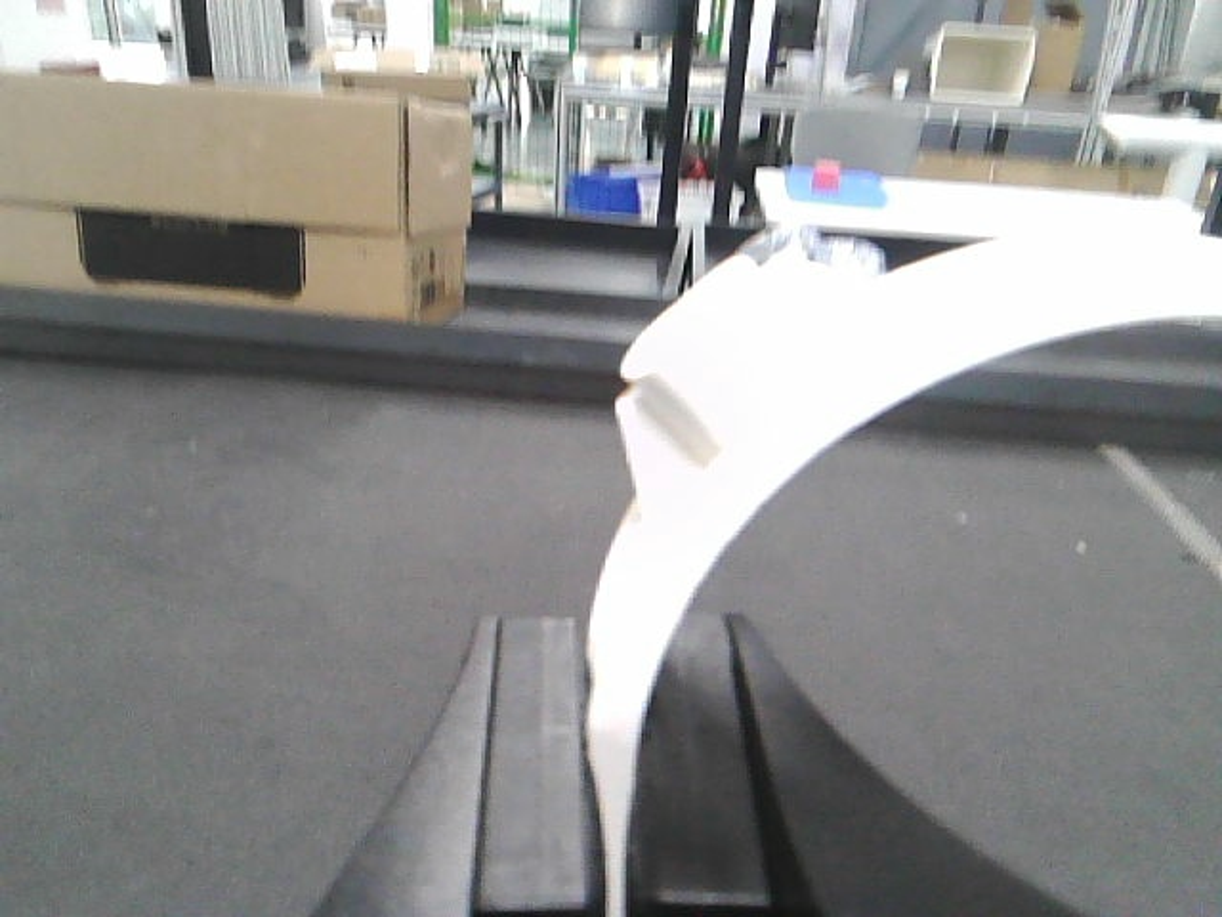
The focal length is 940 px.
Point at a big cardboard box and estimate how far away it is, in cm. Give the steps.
Position in the image: (159, 191)
Opposite edges: (225, 302), (238, 90)
Span in pixels = sqrt((238 - 225)**2 + (302 - 90)**2) = 212 px
Actual span ~ 20.9 cm
Distance from the camera = focal length * actual span / span in pixels = 940 * 20.9 / 212 = 92.7 cm
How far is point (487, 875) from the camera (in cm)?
7.2
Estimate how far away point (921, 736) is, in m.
0.578
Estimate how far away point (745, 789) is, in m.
0.083
